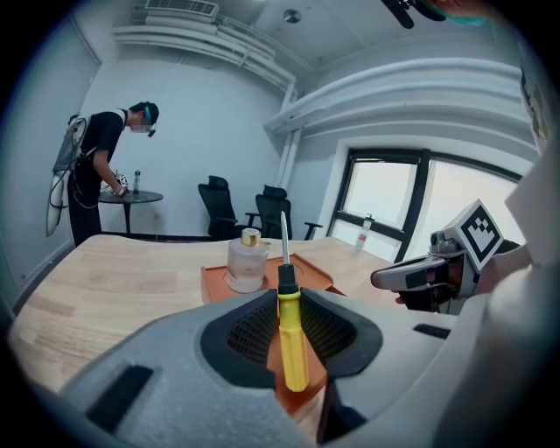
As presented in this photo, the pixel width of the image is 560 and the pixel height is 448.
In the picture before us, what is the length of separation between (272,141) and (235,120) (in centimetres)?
67.1

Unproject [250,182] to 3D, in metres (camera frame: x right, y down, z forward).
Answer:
(-0.519, -0.673, 2.013)

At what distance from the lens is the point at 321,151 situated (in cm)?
157.0

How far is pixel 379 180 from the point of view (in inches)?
50.15

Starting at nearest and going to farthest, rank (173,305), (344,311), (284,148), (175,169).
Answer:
(344,311), (173,305), (175,169), (284,148)

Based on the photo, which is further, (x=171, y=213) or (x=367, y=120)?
(x=171, y=213)

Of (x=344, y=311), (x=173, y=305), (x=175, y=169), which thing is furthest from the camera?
(x=175, y=169)

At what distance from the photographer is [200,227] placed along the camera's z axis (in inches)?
70.72

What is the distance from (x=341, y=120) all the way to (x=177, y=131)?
6.760 feet

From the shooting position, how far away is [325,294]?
3.47 inches

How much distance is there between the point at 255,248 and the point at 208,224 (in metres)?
1.980

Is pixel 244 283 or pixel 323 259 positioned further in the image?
pixel 323 259

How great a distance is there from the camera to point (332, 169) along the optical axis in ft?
4.723

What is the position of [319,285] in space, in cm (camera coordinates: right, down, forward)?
(7.7, 12.9, 26.1)

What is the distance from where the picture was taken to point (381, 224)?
1219mm

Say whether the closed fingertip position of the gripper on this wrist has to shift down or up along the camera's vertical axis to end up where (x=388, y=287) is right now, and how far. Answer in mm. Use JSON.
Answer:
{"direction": "down", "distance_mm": 32}

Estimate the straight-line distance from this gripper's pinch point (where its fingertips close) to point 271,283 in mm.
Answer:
142

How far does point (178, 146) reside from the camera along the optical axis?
4.215ft

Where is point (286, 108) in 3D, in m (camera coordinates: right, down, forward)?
(0.038, -1.469, 1.347)

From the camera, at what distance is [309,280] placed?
0.274 m

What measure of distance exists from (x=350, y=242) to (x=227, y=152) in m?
2.061

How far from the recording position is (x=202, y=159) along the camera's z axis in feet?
5.002

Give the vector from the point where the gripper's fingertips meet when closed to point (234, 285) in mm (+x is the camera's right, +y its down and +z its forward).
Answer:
(-87, 45, 85)

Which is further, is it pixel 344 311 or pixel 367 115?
pixel 367 115

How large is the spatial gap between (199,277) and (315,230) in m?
1.431

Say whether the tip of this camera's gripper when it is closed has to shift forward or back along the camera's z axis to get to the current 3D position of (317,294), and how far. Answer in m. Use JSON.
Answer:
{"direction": "back", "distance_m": 0.020}

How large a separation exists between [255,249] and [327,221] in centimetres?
160.3
